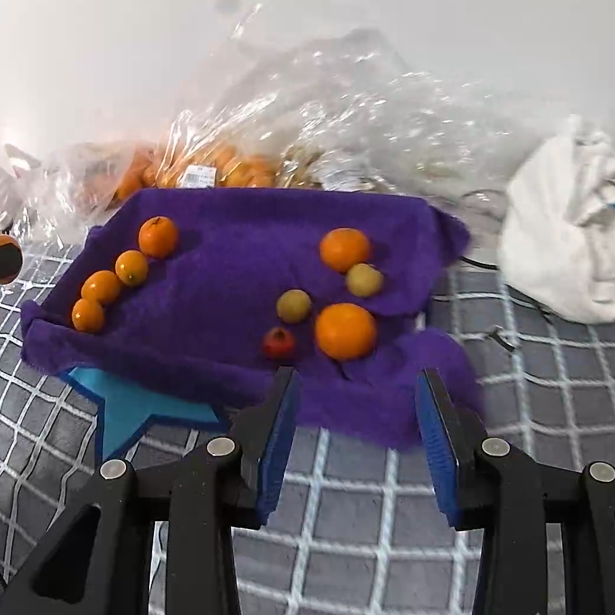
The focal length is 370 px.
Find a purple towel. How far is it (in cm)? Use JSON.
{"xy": [183, 334], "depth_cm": 26.2}
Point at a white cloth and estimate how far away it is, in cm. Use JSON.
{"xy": [566, 240], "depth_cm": 24.7}
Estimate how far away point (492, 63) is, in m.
0.359
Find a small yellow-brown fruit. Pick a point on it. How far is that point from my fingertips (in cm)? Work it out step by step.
Where the fingertips would meet: pixel (361, 385), depth ≈ 12.9 cm
Small yellow-brown fruit: pixel (365, 280), depth ≈ 27.7 cm
Ahead = object depth − fingertip depth = 27.7 − 12.9 = 14.8 cm
Right of the fingertips ≈ 0.4 cm
Down from the fingertips ≈ -4.0 cm
Distance = √(ahead² + right² + down²) = √(14.8² + 0.4² + (-4.0)²) = 15.3 cm
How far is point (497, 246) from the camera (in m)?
0.342
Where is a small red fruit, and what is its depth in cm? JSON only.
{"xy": [279, 340], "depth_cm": 23.9}
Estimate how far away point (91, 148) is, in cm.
38.7
